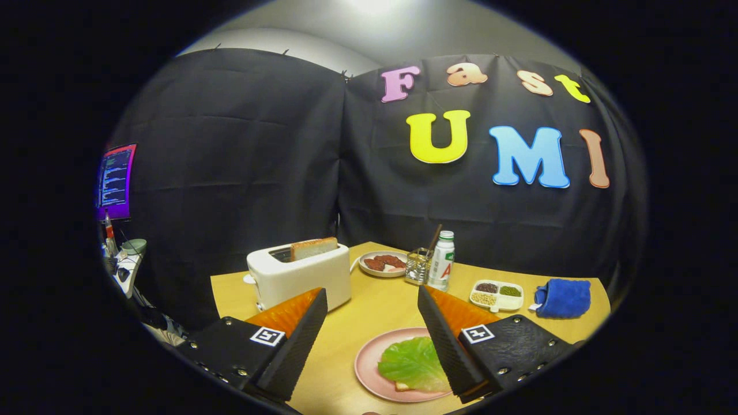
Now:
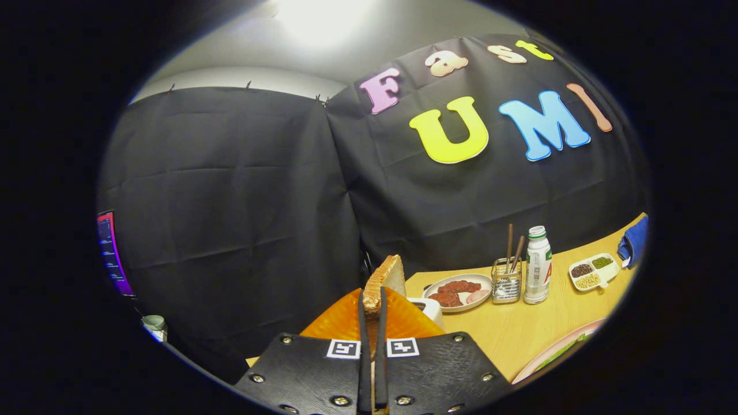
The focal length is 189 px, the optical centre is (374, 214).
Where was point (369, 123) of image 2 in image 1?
[376, 109]
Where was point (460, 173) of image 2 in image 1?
[430, 173]
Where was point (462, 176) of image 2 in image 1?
[430, 175]
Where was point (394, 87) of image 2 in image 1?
[409, 84]
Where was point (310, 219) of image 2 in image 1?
[299, 176]
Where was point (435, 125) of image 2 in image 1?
[426, 127]
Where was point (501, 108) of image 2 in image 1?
[492, 130]
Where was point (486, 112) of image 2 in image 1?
[476, 129]
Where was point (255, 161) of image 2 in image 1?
[270, 120]
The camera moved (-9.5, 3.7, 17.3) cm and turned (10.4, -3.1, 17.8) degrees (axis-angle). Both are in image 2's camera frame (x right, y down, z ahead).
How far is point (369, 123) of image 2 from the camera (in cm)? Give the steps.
Match in image 1: (376, 109)
Lens distortion: too large to triangulate
Estimated depth: about 91.5 cm
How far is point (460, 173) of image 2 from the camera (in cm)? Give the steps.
Match in image 1: (430, 173)
Lens distortion: too large to triangulate
Estimated depth: about 67.1 cm
